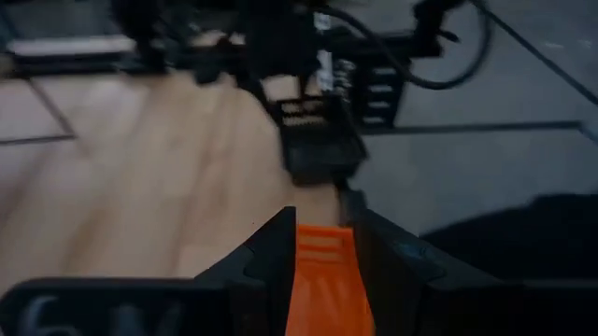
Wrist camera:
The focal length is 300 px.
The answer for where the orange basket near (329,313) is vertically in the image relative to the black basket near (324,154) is down.
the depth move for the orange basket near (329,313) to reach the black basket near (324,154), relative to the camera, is farther
